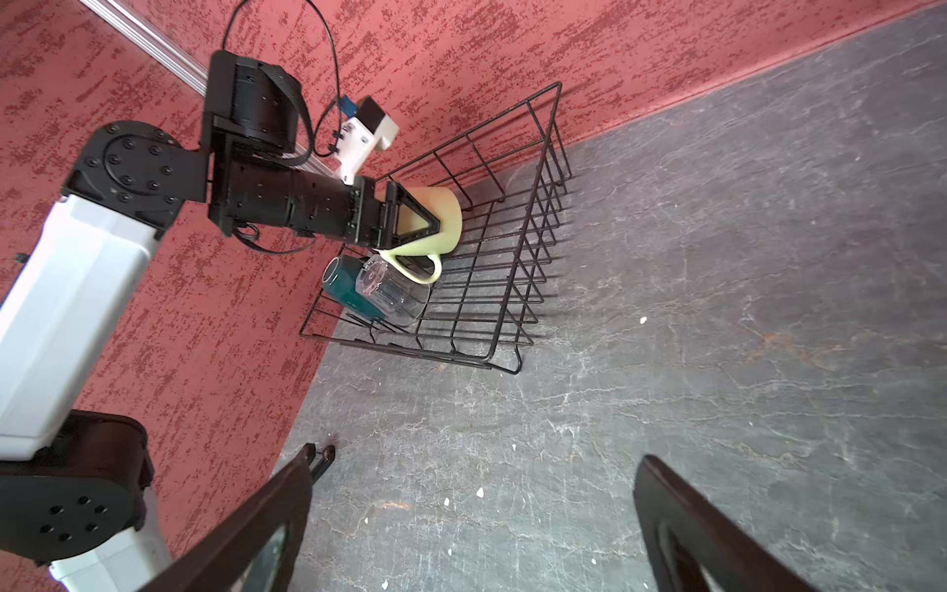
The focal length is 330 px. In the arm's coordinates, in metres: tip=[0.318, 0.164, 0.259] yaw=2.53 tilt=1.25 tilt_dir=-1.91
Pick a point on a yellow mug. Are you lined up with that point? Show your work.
Yellow mug: at (435, 198)
Where the gripper would land if lowered straight down: (684, 546)
Offset right in the picture ≈ -0.123 m
Offset up in the picture ≈ 0.320 m
Picture right, in the arm's axes = (cos(yaw), sin(yaw)) = (cos(2.53), sin(2.53)) = (-0.819, 0.574)
Picture up, in the arm's axes = (-sin(yaw), cos(yaw)) = (-0.574, -0.819)
Move = offset right × picture right + offset up × picture up = -0.123 × (-0.819, 0.574) + 0.320 × (-0.574, -0.819) = (-0.083, -0.333) m
Target = tip + move = (0.318, 0.164) + (-0.083, -0.333) = (0.235, -0.169) m
Distance to move = √((-0.083)² + (-0.333)²) = 0.343 m
Lined up (within 0.02 m)? 0.343 ≥ 0.02, so no
